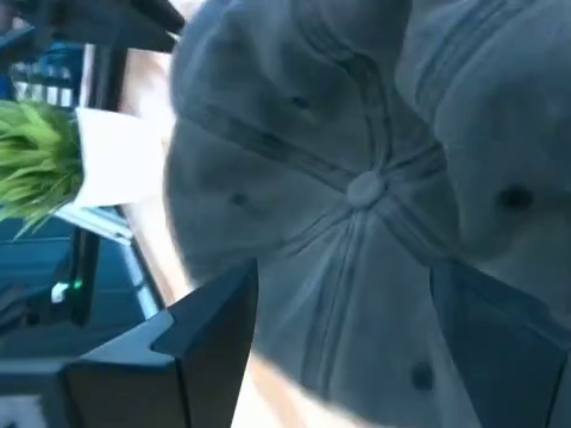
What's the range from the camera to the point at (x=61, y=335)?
About 24 in from the camera.
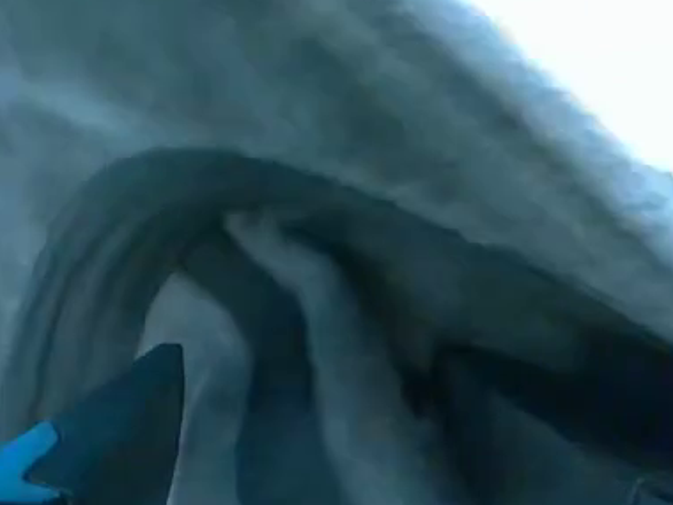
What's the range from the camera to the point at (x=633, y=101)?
About 3 in from the camera.
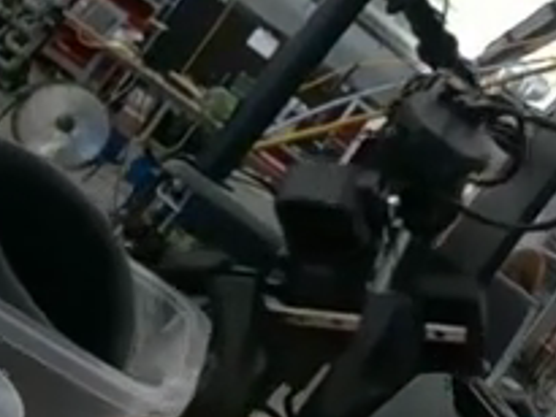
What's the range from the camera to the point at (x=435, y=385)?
About 4 in from the camera.
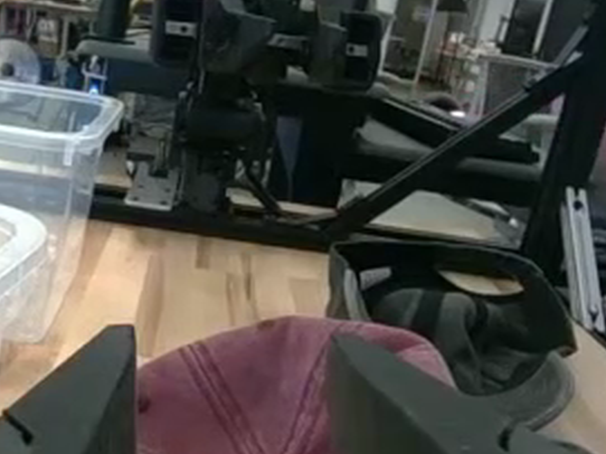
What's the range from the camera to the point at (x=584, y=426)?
About 19 in from the camera.
